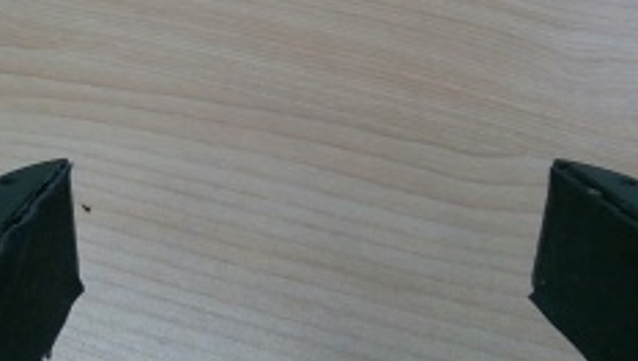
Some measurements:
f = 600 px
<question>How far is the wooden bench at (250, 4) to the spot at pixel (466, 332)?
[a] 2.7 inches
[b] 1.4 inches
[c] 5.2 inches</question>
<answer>[c]</answer>
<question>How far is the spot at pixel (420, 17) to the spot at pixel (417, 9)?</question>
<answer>0.2 inches</answer>
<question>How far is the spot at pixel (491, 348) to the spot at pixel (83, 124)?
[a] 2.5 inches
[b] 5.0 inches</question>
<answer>[b]</answer>
